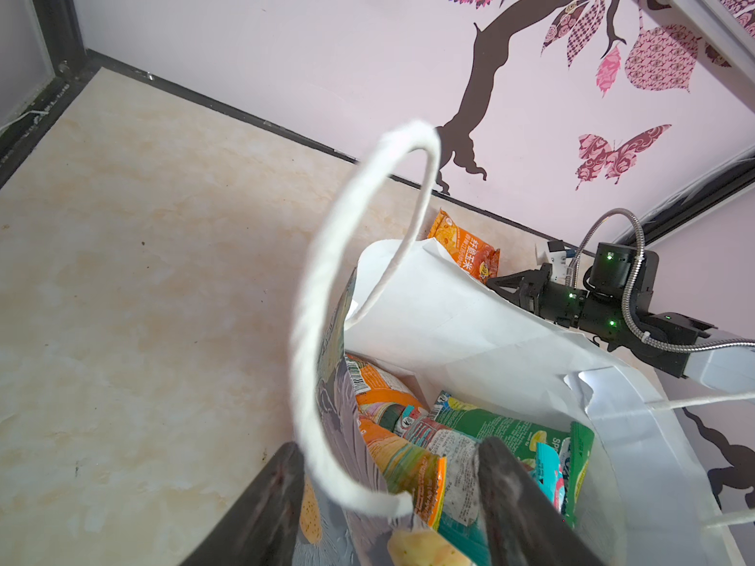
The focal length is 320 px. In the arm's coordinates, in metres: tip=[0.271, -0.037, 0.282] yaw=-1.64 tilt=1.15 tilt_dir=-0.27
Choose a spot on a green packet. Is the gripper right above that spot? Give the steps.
Green packet: at (453, 413)
Spot straight below the gripper: (260, 514)
Offset right in the image ≈ 0.139 m
Offset up in the image ≈ 0.068 m
Image right, in the arm's axes = (cos(yaw), sin(yaw)) = (cos(-1.64), sin(-1.64)) = (-0.069, -0.998)
Image up, in the arm's axes = (-sin(yaw), cos(yaw)) = (0.998, -0.069)
Move = offset right × image right + offset up × image up = 0.139 × (-0.069, -0.998) + 0.068 × (0.998, -0.069) = (0.058, -0.143) m
Goal = tip + move = (0.271, -0.037) + (0.058, -0.143) = (0.329, -0.180) m
Distance to move = √(0.058² + (-0.143)²) = 0.154 m
Lined up (within 0.02 m)? 0.154 ≥ 0.02, so no
